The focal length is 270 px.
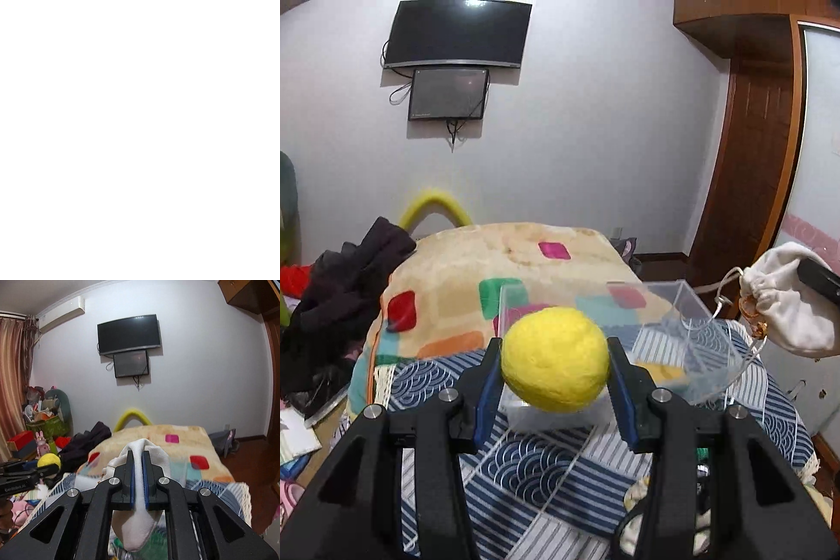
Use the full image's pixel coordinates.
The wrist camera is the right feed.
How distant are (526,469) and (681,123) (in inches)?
87.15

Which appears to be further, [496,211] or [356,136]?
[496,211]

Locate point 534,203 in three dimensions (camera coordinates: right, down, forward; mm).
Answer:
(-157, -469, 1586)

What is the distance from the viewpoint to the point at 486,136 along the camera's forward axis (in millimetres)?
1257

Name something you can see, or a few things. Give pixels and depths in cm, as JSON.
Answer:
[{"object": "blue patterned cloth", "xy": [539, 474], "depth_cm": 20.1}, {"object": "bed", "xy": [513, 254], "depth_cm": 72.9}, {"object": "single yellow ball", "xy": [555, 360], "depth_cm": 9.4}]

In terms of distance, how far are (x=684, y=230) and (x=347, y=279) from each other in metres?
2.47

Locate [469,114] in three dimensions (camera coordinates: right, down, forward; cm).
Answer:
(-45.4, -83.5, 109.6)

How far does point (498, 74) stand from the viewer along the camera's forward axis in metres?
1.08

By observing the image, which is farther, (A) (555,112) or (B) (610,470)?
(A) (555,112)

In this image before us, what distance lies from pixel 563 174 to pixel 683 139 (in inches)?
42.19

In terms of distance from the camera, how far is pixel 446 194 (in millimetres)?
1339

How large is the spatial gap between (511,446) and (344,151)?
5.159ft

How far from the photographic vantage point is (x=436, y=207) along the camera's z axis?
135.1cm

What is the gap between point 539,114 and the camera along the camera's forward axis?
1.29 meters

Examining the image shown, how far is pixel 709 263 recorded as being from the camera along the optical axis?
206.5 cm

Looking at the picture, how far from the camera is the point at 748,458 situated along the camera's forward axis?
43mm

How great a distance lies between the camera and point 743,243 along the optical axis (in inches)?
66.72

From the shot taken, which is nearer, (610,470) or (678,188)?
(610,470)
